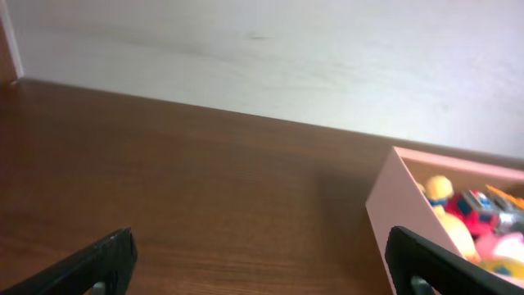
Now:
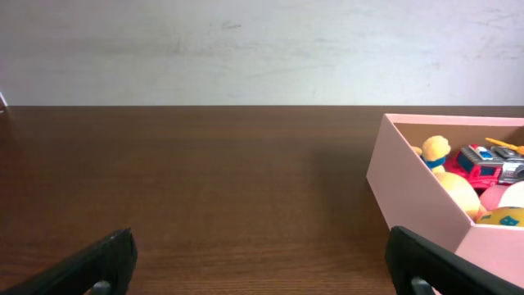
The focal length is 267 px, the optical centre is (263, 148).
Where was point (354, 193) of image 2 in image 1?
[352, 219]
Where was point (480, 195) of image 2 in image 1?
[475, 241]
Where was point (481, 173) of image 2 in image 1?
[478, 219]
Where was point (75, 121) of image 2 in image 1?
[86, 104]
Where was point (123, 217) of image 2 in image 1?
[123, 207]
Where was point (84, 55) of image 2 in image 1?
[107, 41]
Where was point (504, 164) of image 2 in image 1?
[501, 213]
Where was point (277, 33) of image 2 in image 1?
[298, 51]
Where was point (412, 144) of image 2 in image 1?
[416, 181]
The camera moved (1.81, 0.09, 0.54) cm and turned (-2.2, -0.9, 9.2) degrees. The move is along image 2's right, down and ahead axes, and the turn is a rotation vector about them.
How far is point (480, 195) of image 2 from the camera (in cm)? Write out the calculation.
Same point in image 1: (475, 241)
Lens distortion: small
Without the rotation = (475, 241) rotated by (2.2, 0.9, -9.2) degrees = (491, 196)
Shift in x = 491 − 480 = 11 px
Pixels from centre = 491 − 263 = 228 px
Depth = (focal length × move right − pixels from centre × move ahead) ÷ shift = (267 × 1.81 − 228 × 0.54) ÷ 11 = (483.27 − 123.12) ÷ 11 = 360.15 ÷ 11 = 32.7 cm
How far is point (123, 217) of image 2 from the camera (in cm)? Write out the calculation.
Same point in image 1: (123, 207)
Lens distortion: small
Without the rotation = (123, 207) rotated by (2.2, 0.9, -9.2) degrees = (140, 217)
Shift in x = 140 − 123 = 17 px
Pixels from centre = 140 − 263 = -123 px
Depth = (focal length × move right − pixels from centre × move ahead) ÷ shift = (267 × 1.81 − (-123) × 0.54) ÷ 17 = (483.27 − (-66.42)) ÷ 17 = 549.69 ÷ 17 = 32.3 cm
